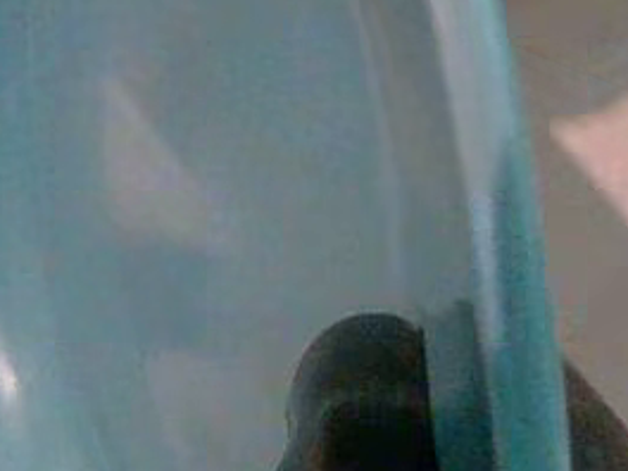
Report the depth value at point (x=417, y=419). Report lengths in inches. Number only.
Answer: 2.9
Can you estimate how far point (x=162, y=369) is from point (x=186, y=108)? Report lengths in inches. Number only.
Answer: 2.1
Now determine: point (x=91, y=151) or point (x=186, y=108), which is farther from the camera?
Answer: point (x=91, y=151)
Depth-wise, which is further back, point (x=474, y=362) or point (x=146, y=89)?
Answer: point (x=146, y=89)
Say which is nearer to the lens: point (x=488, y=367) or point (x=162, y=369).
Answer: point (x=488, y=367)
